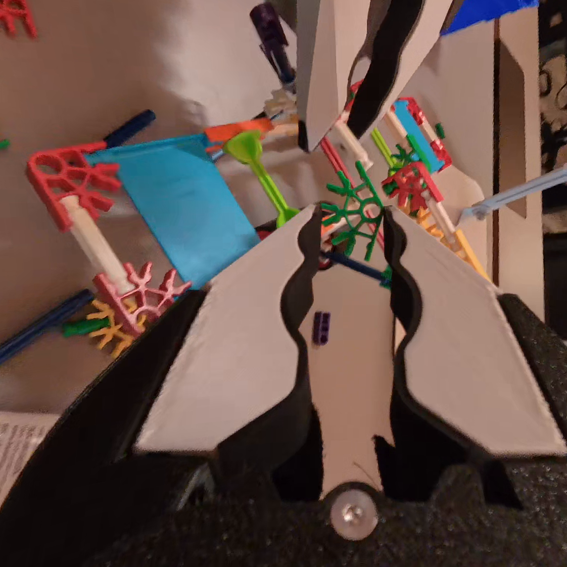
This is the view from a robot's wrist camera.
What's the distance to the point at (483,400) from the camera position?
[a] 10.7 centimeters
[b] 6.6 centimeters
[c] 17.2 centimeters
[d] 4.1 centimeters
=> [b]
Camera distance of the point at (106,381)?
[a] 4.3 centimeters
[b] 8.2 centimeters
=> [b]
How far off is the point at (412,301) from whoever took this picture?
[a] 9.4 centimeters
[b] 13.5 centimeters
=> [a]
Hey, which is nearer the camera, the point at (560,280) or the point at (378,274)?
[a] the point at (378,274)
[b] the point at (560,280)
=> [a]
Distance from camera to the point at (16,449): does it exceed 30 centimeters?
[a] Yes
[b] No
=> [b]
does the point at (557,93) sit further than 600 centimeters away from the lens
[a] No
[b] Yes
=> [a]
